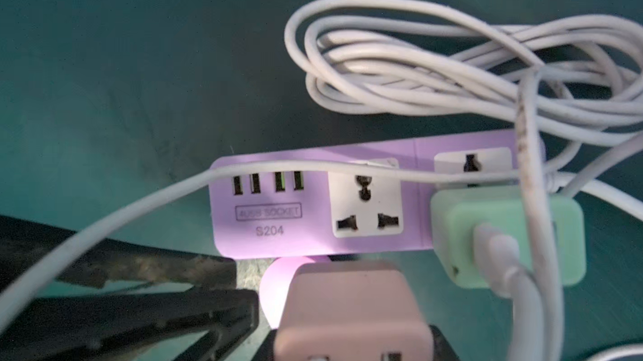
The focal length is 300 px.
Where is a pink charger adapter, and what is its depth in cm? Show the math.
Location: (351, 320)
Edges: (274, 348), (432, 339)
Apparent size = √((432 - 274)² + (348 - 339)²) = 158 px
Physical size ≈ 4.3 cm
Depth = focal length × physical size / apparent size = 300 × 4.3 / 158 = 8.2 cm
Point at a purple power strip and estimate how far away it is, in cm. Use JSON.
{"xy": [273, 214], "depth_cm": 14.8}
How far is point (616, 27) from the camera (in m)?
0.137
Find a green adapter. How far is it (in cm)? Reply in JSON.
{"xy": [466, 207], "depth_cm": 10.9}
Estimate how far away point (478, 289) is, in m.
0.170
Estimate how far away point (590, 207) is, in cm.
16.2
